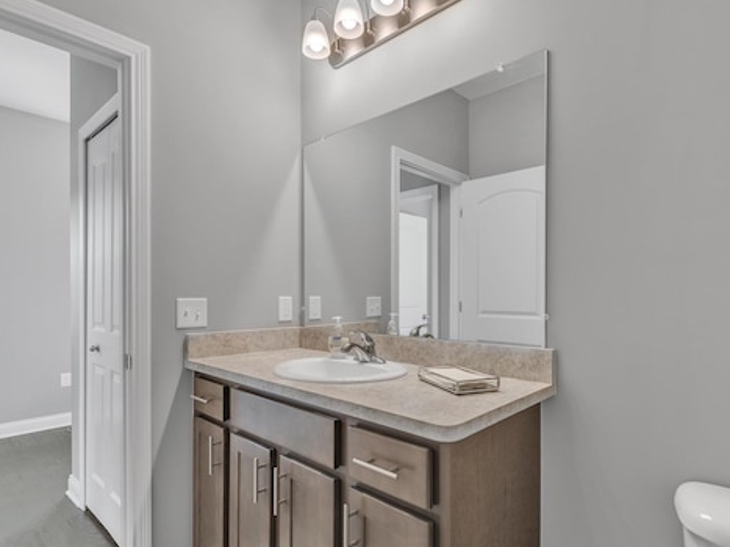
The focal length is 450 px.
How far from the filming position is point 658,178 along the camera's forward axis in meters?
1.10

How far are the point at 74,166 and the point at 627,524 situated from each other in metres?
3.03

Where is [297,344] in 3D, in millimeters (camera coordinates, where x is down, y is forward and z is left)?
(338, 2139, 311)

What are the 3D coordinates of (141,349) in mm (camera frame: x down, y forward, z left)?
(277, 1675, 803)

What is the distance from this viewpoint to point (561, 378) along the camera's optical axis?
126 cm

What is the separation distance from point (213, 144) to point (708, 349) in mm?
1814

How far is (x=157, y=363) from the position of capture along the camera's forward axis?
5.65ft

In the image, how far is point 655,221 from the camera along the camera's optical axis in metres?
1.10

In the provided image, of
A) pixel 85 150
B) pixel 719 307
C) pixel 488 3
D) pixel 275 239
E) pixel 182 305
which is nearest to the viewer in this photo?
pixel 719 307

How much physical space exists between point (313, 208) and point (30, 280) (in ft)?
9.77

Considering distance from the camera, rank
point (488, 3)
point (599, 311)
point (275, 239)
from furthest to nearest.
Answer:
point (275, 239) > point (488, 3) > point (599, 311)

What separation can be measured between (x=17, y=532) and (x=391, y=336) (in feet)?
6.63

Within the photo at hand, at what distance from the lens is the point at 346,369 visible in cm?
162

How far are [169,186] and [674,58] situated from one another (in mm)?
1651

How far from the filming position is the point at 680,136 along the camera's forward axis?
106cm

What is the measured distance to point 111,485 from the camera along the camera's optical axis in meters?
2.12

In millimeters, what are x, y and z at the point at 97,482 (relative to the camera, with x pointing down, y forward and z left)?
(1035, 2274, 1314)

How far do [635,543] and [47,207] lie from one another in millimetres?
4473

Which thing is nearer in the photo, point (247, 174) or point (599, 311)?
point (599, 311)

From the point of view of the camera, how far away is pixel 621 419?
1140mm

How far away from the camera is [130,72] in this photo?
1.71 m

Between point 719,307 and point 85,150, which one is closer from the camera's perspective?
point 719,307

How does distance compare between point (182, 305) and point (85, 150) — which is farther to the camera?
point (85, 150)
